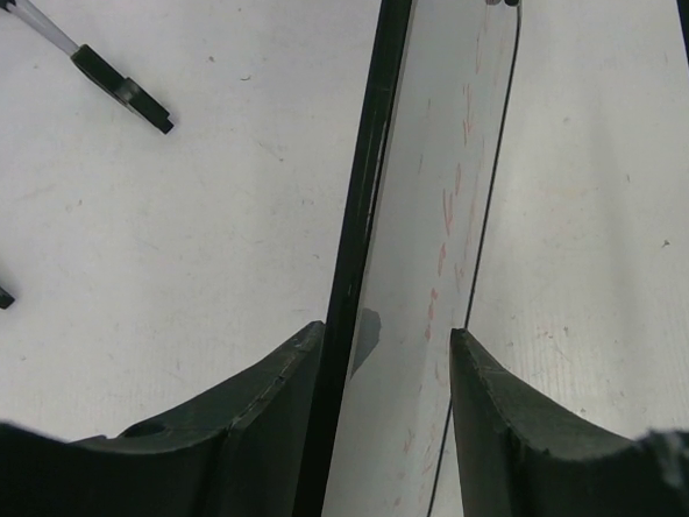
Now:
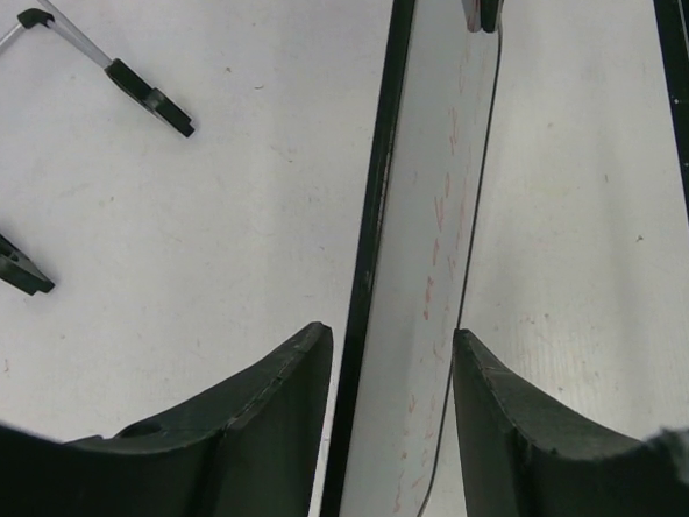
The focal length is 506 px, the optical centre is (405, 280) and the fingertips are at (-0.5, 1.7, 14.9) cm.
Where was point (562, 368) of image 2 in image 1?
[584, 387]
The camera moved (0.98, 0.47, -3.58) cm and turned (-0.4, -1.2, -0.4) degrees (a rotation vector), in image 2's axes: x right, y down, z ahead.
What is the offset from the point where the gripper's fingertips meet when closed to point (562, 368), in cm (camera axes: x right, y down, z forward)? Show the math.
Match in image 1: (584, 387)
Lens distortion: small
Without the rotation = (584, 387) rotated by (0.4, 1.2, 0.4) degrees = (595, 385)
Parallax in x = 595 - 562 = 33 px
Pixels from centre = 595 - 405 = 190 px
Depth = (focal length * move right - pixels from centre * move ahead) / parallax = (506 * 0.98 - 190 * (-3.58)) / 33 = (495.88 - (-680.2)) / 33 = 1176.08 / 33 = 35.6 cm
Right of the camera = (x - centre x) * depth / focal length = (562 - 405) * 35.6 / 506 = 11.0 cm
Down from the camera = (y - centre y) * depth / focal length = (368 - 280) * 35.6 / 506 = 6.2 cm
Offset = (right, down, depth) - fingertips = (11.0, 6.2, 35.6) - (-0.5, 1.7, 14.9) = (11.5, 4.5, 20.7) cm
If I closed now, would that point be between the fingertips? no
